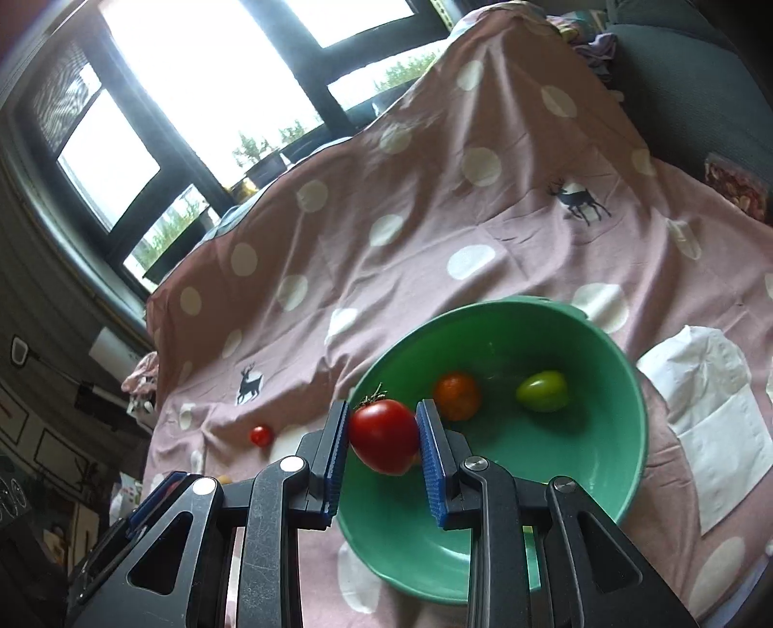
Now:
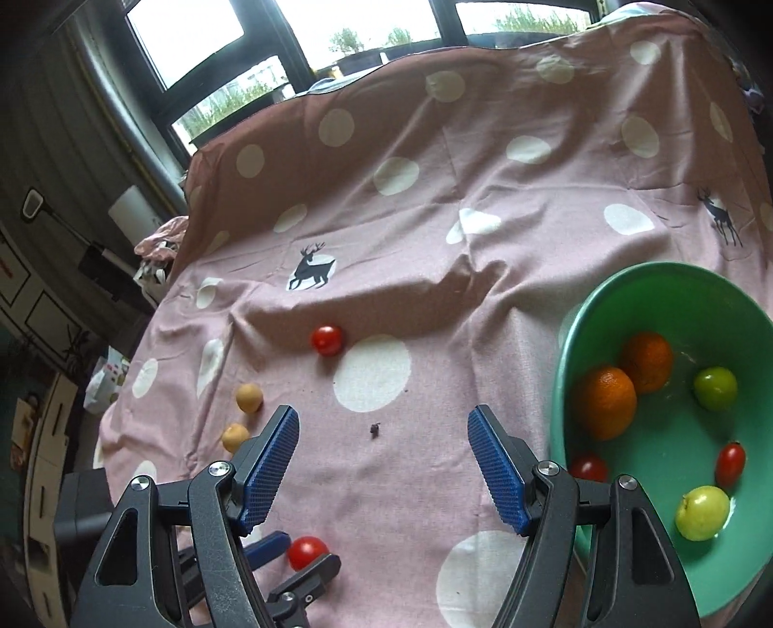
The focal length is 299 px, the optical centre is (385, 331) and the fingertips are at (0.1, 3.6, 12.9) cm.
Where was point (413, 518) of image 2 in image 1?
[321, 537]
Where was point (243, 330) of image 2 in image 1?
[211, 441]
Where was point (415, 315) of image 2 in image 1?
[306, 406]
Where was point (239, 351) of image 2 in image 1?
[213, 456]
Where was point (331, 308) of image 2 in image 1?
[258, 414]
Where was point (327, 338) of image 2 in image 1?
[259, 435]
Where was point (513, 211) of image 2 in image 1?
[370, 298]
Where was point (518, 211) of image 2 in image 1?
[374, 297]
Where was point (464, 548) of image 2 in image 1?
[343, 550]
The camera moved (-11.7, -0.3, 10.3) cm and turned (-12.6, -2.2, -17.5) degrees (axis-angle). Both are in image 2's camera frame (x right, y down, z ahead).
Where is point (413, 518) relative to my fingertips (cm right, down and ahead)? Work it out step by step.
In image 1: (321, 537)
Lens distortion: too large to triangulate
Depth by eye ≈ 16.0 cm
Right of the camera ≈ 1.8 cm
Down from the camera ≈ 11.7 cm
From the fingertips = (right, down, depth) - fingertips = (1.8, 11.7, 16.0) - (0.1, 3.6, 12.9) = (1.7, 8.1, 3.1) cm
Would the fingertips close on that exact spot? no
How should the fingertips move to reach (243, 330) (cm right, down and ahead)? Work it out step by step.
In image 1: (211, 441)
Lens distortion: too large to triangulate
Depth by eye ≈ 28.5 cm
Right of the camera ≈ -14.8 cm
Down from the camera ≈ -0.1 cm
From the fingertips = (right, down, depth) - fingertips = (-14.8, -0.1, 28.5) - (0.1, 3.6, 12.9) = (-14.9, -3.7, 15.6) cm
Would the fingertips close on that exact spot? no
